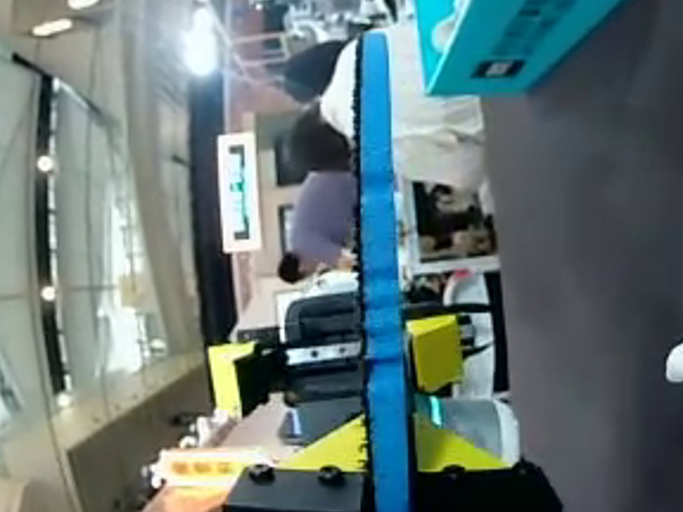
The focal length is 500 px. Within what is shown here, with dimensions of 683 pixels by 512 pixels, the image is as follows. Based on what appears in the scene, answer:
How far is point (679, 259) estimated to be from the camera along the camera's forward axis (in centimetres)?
33.3

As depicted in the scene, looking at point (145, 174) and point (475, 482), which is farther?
point (145, 174)

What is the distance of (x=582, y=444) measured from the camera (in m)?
0.547

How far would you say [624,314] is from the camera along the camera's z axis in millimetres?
430

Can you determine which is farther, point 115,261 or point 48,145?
point 115,261

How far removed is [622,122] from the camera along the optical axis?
39.2 cm

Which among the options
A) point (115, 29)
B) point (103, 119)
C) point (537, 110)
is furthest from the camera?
point (103, 119)

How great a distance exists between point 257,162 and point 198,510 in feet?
14.817

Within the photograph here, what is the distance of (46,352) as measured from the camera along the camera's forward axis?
536.1 cm

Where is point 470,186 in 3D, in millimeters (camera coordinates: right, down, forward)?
(332, -180, 1250)

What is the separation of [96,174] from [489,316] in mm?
6366

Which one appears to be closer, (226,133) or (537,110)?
(537,110)

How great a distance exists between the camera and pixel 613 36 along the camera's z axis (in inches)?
14.89

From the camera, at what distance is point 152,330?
278.68 inches

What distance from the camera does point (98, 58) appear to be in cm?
584.1

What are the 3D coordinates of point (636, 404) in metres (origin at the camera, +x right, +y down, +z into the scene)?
(0.283, 0.149, 0.411)

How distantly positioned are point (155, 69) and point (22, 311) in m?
3.638

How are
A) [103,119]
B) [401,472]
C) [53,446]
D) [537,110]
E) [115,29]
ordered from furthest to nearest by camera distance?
[103,119]
[115,29]
[53,446]
[537,110]
[401,472]

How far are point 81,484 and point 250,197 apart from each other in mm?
4507

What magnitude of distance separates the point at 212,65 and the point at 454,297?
6229 millimetres

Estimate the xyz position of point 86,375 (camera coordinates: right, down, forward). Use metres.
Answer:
(-3.433, 1.609, 5.947)

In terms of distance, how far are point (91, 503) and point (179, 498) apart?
174.6 cm

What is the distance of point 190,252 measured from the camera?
723.7cm
